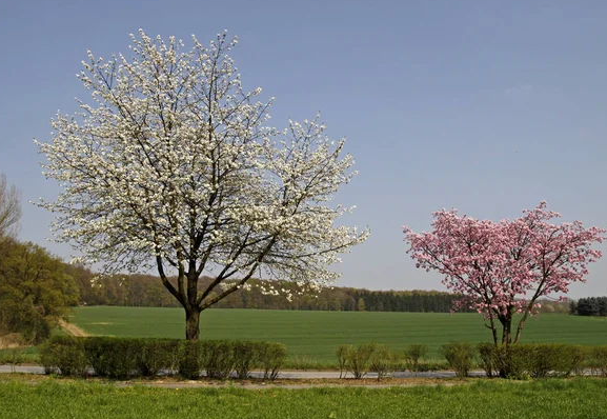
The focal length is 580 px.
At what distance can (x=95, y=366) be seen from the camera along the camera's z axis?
1904 cm

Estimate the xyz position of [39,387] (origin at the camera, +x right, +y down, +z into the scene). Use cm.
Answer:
(-635, 429, 1401)

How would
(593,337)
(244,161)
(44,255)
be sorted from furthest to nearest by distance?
(593,337) → (44,255) → (244,161)

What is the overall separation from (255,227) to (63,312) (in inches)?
1350

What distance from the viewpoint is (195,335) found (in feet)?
70.6

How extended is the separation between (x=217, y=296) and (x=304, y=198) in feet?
16.3

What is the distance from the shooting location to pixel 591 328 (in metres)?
75.5

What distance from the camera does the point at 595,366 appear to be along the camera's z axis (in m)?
23.3

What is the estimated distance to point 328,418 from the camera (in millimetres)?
11451

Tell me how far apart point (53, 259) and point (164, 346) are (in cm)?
3453

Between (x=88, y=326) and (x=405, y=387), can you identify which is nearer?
(x=405, y=387)

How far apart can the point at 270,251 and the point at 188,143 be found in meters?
5.01

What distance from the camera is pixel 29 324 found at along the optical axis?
46.1 m

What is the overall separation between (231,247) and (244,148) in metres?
3.73

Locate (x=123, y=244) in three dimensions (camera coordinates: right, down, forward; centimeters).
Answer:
(-636, 125, 2060)

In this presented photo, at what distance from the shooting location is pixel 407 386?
17.4 m

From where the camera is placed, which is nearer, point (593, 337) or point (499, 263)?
point (499, 263)

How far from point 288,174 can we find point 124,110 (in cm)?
654

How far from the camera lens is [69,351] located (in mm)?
19073

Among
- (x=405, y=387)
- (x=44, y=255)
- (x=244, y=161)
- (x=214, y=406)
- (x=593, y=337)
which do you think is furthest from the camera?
(x=593, y=337)

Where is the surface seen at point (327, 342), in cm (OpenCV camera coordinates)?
(217, 1192, 5206)

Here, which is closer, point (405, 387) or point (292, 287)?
point (405, 387)

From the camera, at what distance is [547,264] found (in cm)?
2517
